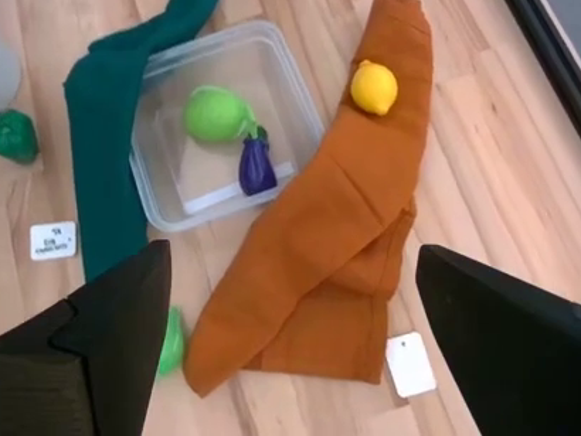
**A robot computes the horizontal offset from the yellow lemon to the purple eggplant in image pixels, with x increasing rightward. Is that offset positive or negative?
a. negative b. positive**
a

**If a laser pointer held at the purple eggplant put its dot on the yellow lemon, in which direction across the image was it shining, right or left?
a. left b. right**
b

